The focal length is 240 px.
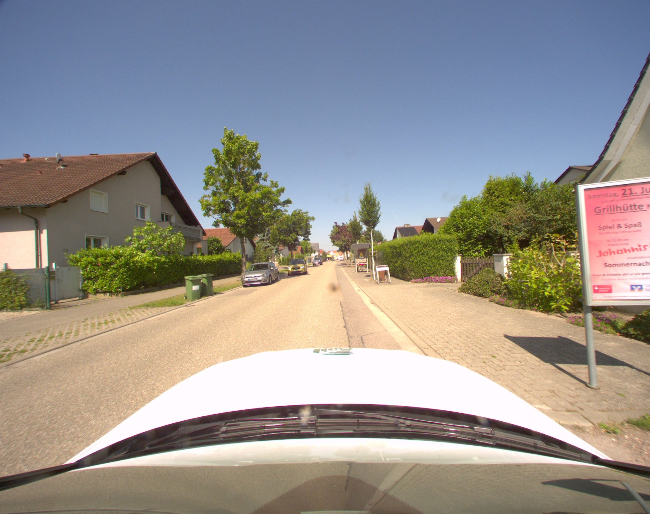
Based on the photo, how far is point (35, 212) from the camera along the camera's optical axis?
1203 centimetres

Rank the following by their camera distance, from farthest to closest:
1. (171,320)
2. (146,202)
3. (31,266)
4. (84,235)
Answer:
(146,202) > (84,235) > (31,266) > (171,320)

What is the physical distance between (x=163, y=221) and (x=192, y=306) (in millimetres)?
13963

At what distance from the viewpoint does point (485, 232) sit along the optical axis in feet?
46.9

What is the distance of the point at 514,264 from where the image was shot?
601 cm

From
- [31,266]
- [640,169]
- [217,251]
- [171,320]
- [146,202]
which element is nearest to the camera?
[171,320]

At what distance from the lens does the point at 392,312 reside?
651cm

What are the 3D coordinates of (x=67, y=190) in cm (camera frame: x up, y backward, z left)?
(337, -1278, 1379)

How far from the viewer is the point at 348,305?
25.0 ft

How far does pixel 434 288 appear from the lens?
9.96m

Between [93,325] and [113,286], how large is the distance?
677 centimetres

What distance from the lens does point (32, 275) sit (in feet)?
29.6

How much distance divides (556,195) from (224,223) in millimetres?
20086

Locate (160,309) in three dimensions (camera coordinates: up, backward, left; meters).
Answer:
(-1.91, -8.70, 6.06)

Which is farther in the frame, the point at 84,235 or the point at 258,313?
the point at 84,235

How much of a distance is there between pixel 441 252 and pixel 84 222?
65.4ft

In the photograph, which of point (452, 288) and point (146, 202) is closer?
point (452, 288)

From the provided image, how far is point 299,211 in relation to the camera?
3988 centimetres

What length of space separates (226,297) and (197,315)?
12.9 ft

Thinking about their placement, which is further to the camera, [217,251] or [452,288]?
[217,251]

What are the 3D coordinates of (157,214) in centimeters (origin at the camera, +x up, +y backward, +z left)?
(328, -1970, 1398)

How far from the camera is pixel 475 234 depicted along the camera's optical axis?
46.3 ft

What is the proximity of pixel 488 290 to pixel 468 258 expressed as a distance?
262 inches
